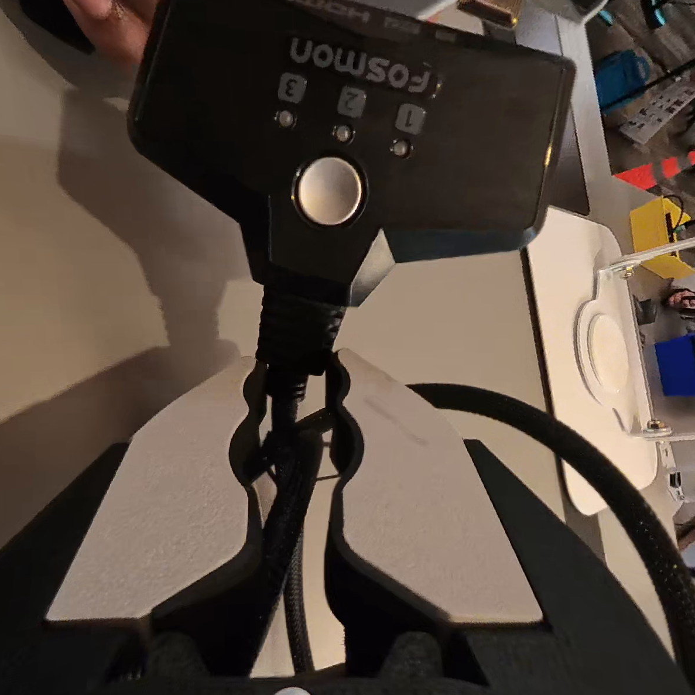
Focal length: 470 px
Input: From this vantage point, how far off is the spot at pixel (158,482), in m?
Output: ~0.080 m.
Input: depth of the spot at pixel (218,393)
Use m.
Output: ~0.106 m.
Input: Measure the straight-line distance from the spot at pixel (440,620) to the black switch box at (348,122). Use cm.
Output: ~9.9 cm.
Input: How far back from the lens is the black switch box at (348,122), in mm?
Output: ~109 mm.
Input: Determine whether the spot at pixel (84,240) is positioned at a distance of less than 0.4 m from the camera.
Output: Yes.
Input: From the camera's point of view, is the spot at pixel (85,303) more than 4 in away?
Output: Yes.
